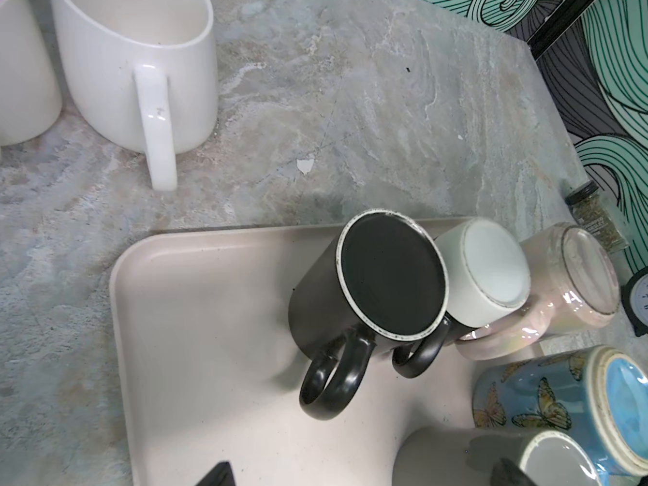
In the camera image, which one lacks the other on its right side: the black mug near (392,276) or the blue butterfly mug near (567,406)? the blue butterfly mug
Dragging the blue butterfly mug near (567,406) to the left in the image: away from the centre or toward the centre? toward the centre
